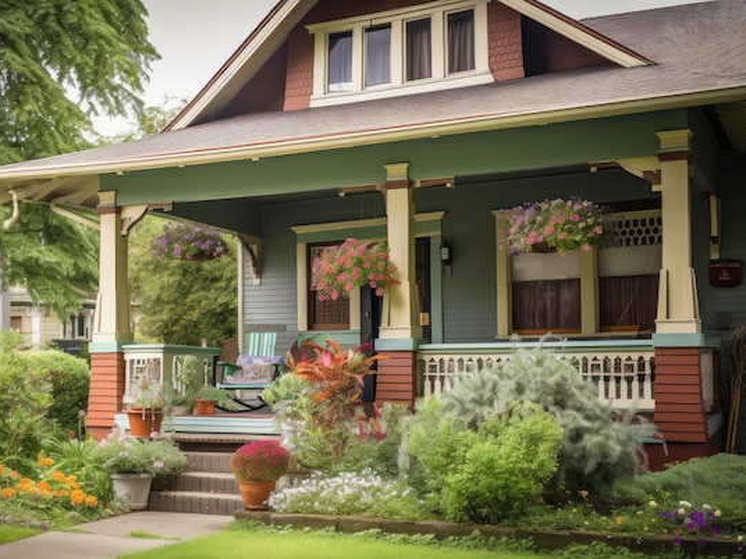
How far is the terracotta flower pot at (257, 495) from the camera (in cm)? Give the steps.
Endpoints: (237, 483), (276, 483)
Actual span ~ 35.4 cm
Apparent span = 276 - 237 = 39 px
Focal length ~ 950 px
Distance from the camera = focal length * actual span / apparent span = 950 * 35.4 / 39 = 862.3 cm
